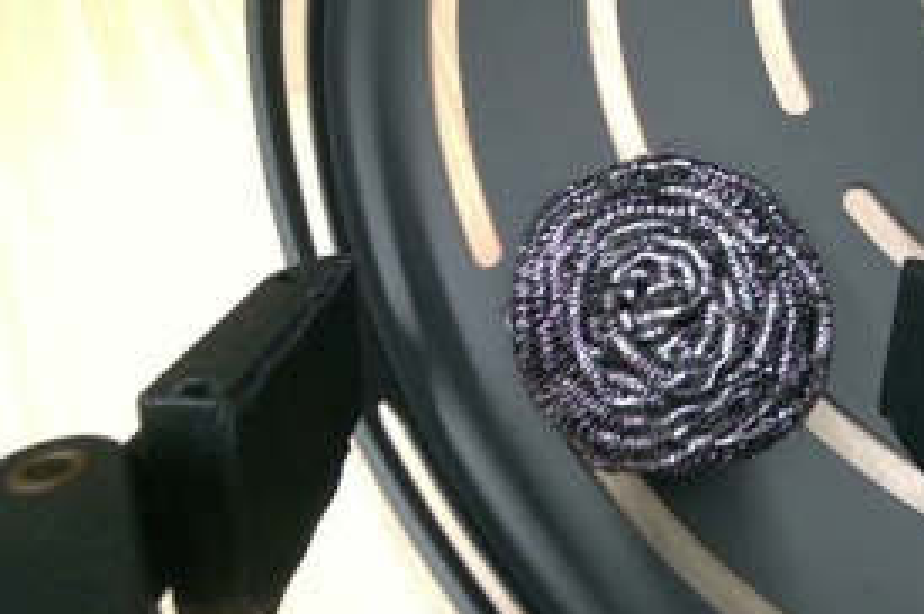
In camera coordinates, the slotted corner caddy has a depth of 0.170 meters.
Along the camera's viewing axis, the steel wool scourer is 0.121 meters out.
The width across the steel wool scourer works out to 0.054 meters.
